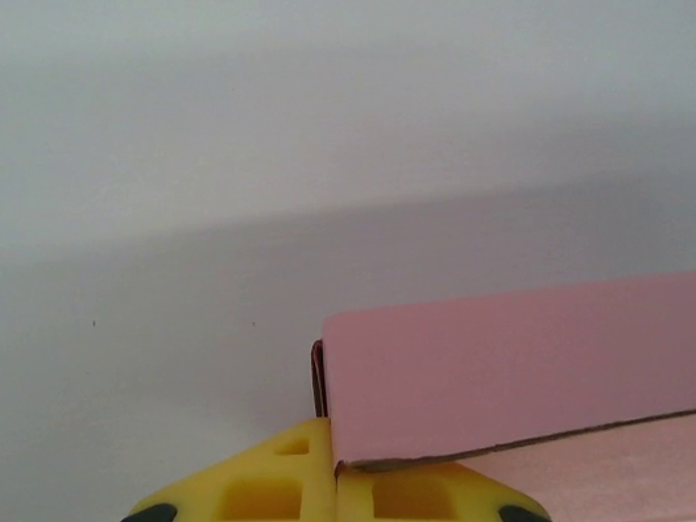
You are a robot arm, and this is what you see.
<question>Range to the surface at (687, 307) in inches?</question>
<answer>3.7in</answer>
<question>Tell me the distance between the camera and the box located at (542, 365). (in inches)</question>
<answer>3.3in</answer>
<question>I want to know how far the surface at (361, 469) is from the camera. (in inches)</question>
<answer>2.9in</answer>
<question>For my depth test, please say which of the surface at (473, 414) and the surface at (280, 239) is the farther object.</question>
<answer>The surface at (280, 239)</answer>
